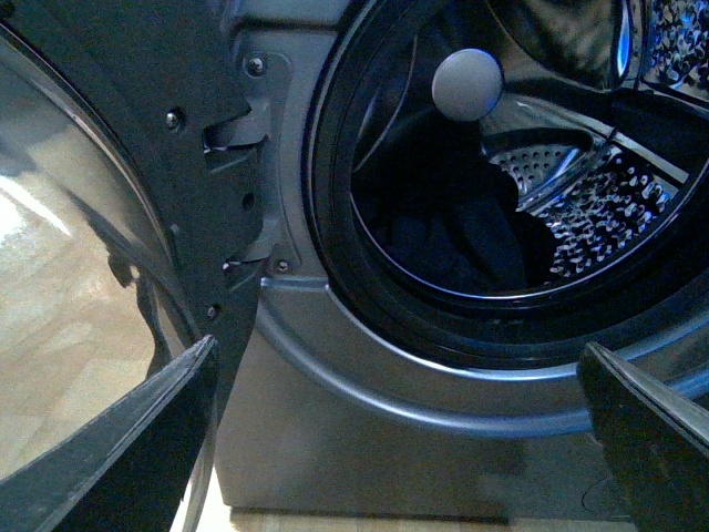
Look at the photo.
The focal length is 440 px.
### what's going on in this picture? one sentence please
a gripper is in front of a front-loading washing machine with its door open, and there's some dark fabric and a round whitish thing at the drum.

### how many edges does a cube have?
12 edges

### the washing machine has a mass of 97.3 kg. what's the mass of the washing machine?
97.3 kg

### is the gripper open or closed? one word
open

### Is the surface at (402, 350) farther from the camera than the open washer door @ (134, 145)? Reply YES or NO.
YES

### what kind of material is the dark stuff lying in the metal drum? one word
fabric

